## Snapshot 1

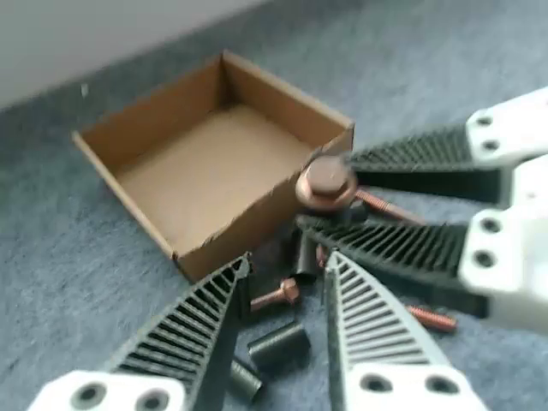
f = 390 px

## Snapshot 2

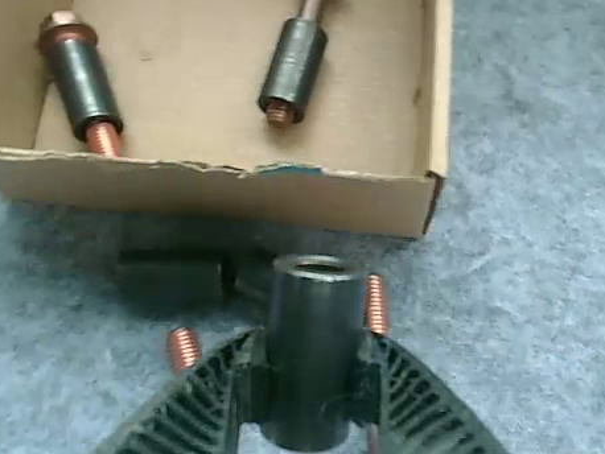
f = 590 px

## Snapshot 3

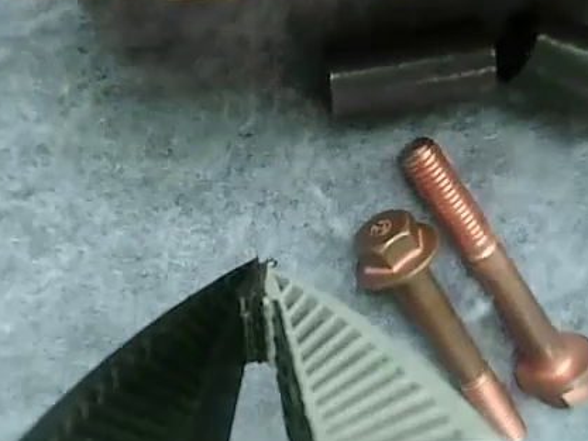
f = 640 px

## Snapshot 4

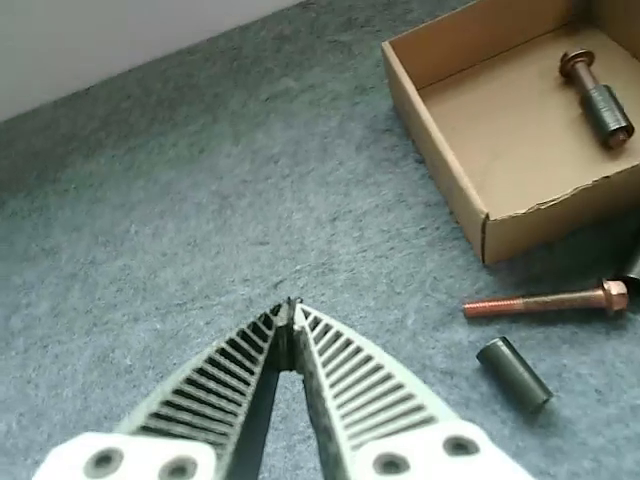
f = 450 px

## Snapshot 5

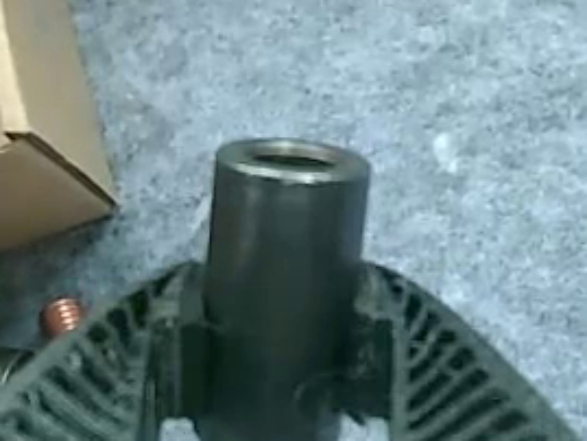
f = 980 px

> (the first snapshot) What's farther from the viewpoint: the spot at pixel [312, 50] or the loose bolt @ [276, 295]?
spot at pixel [312, 50]
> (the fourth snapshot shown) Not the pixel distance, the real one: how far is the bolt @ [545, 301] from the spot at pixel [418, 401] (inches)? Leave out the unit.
6.6
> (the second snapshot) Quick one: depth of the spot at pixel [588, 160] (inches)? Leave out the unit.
8.2
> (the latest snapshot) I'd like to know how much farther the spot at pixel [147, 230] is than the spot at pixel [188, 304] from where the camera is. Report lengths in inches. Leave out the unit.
4.0
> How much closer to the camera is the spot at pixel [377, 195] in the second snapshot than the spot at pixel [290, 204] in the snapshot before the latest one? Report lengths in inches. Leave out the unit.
5.9
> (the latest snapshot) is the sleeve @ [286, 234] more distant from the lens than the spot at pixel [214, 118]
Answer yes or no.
no
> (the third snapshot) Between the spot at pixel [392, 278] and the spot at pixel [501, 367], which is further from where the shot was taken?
spot at pixel [501, 367]
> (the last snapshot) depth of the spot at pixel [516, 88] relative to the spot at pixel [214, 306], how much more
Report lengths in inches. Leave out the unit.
3.9
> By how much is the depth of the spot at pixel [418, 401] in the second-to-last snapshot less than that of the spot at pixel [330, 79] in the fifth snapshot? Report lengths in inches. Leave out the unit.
5.2
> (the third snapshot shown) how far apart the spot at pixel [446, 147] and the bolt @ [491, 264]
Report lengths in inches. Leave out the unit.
1.2
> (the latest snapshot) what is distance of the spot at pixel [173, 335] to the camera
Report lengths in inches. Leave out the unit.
4.4
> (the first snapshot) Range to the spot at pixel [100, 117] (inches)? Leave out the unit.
14.6
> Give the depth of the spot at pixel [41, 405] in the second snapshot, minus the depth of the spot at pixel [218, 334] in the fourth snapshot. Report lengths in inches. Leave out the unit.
-3.6
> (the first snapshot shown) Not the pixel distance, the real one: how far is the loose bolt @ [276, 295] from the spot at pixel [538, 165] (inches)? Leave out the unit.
6.5
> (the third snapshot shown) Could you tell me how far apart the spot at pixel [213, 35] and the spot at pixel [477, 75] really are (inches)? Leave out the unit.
2.3
